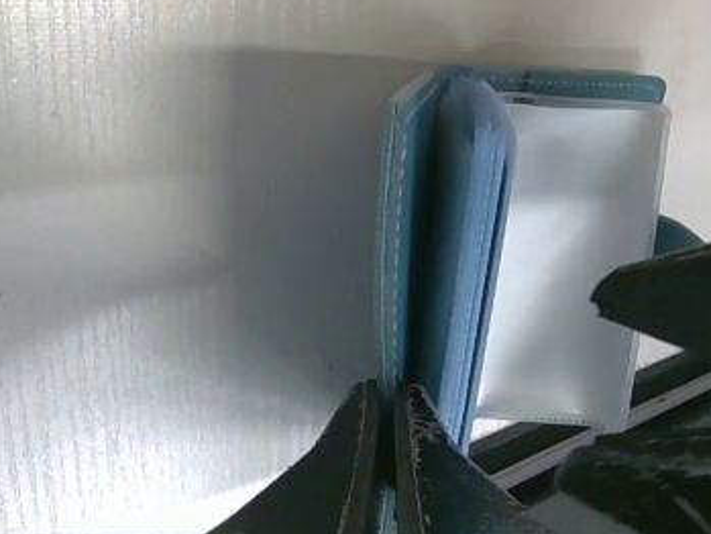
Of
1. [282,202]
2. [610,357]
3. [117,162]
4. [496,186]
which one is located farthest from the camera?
[610,357]

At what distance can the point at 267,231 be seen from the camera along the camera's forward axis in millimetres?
176

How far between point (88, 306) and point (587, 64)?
14.5 cm

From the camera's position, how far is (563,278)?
0.677 ft

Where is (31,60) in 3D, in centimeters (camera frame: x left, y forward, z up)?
(5.4, 13.7, 3.4)

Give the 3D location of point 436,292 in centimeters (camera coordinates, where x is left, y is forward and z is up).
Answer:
(-1.4, 13.7, -0.4)

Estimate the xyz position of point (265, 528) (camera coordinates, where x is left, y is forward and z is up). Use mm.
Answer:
(9, 80, -26)

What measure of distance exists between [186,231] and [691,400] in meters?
0.253

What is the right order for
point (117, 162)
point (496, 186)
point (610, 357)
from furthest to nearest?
point (610, 357) > point (117, 162) > point (496, 186)

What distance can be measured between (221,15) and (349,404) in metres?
0.077

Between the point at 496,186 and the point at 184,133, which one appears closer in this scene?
the point at 496,186

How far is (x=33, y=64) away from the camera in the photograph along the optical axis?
13.7 cm

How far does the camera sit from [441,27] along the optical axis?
0.185 meters

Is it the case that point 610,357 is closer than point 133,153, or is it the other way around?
point 133,153

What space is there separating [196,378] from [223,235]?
1.31 inches

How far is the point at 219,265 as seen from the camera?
172 millimetres

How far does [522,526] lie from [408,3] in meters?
0.129

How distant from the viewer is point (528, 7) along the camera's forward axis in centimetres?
19.9

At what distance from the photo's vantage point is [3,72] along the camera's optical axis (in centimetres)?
13.5

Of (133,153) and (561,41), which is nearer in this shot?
(133,153)

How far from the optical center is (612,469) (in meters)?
0.136

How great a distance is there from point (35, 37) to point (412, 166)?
6.6 cm

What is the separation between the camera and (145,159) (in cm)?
15.4
